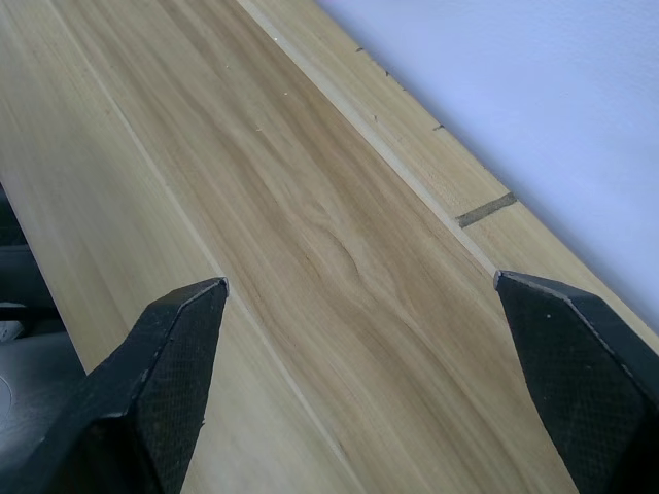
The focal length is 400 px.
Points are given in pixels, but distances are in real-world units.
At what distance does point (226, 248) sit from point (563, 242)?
220 mm

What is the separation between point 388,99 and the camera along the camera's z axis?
0.280 meters

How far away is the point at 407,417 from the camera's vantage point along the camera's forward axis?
0.206 meters

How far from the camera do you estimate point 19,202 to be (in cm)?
25.8

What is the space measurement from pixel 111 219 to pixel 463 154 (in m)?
0.227

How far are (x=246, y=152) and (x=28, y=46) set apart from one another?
0.201 m

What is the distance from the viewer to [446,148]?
0.265 metres

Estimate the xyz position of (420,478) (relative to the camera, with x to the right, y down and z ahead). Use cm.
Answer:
(4.5, 11.6, 19.6)

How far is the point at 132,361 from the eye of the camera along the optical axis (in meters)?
0.063

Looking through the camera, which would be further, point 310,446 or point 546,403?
point 310,446

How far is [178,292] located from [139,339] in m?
0.020

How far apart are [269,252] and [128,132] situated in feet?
0.444

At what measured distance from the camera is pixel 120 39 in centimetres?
30.9

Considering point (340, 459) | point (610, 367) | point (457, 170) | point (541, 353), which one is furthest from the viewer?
point (457, 170)

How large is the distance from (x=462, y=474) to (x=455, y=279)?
0.330 feet

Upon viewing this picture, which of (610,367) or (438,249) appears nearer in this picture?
(610,367)

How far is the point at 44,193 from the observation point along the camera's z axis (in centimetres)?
25.8

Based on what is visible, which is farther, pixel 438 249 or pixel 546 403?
pixel 438 249

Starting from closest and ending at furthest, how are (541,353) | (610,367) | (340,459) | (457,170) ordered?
(610,367) < (541,353) < (340,459) < (457,170)

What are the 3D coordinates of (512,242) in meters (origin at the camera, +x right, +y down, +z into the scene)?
(0.110, 0.000, 0.242)

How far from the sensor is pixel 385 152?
0.266 metres

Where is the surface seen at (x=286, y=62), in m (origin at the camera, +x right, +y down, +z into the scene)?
(-0.031, -0.132, 0.295)

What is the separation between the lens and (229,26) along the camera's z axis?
12.23 inches
